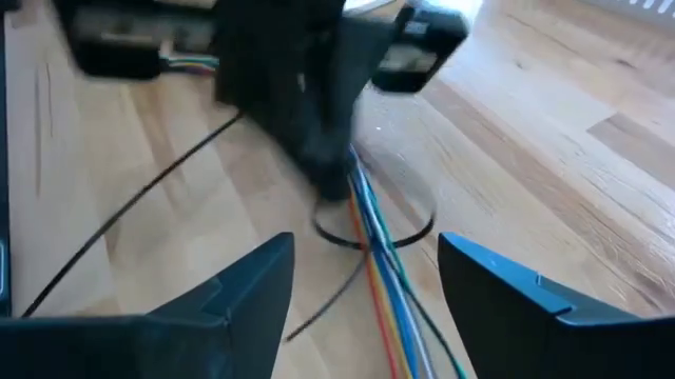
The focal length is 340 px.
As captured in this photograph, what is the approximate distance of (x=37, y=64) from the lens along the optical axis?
1.092 feet

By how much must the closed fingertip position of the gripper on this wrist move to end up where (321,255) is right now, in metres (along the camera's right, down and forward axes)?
(-0.021, 0.022, 0.103)

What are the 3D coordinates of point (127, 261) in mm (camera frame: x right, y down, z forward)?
(-130, 44, 210)

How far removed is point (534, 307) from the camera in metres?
0.063

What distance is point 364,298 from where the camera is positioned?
0.196 meters

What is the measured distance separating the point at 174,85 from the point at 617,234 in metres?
0.365

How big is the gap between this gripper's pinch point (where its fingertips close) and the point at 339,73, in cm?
7.8

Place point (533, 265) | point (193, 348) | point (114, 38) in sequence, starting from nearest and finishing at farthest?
1. point (193, 348)
2. point (114, 38)
3. point (533, 265)

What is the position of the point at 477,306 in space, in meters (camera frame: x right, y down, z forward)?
(0.033, 0.028, 0.082)

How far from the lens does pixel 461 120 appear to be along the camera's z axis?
0.283 metres

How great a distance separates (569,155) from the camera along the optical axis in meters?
0.260

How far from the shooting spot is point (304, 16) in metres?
0.135

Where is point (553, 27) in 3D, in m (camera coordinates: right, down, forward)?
(0.233, -0.176, 0.368)

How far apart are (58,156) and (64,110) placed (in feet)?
0.188

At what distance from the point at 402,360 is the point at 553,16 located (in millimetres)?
409

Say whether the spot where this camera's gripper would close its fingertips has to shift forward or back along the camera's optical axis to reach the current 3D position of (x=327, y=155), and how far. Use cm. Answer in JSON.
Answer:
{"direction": "forward", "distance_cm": 2.4}

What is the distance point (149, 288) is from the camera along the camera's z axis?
20.0 centimetres

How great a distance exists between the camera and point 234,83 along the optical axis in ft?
0.493

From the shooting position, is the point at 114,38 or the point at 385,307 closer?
the point at 114,38

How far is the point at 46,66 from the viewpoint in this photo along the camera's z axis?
0.330m

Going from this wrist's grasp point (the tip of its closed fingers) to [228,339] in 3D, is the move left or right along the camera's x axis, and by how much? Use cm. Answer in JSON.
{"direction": "left", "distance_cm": 2.8}

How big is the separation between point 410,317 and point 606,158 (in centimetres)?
20.1

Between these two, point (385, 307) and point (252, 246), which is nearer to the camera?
point (385, 307)

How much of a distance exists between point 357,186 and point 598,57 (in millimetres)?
291

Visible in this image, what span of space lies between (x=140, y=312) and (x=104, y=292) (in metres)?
0.027

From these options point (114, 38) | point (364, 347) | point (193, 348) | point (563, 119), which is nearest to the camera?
point (193, 348)

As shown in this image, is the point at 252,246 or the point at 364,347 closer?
the point at 364,347
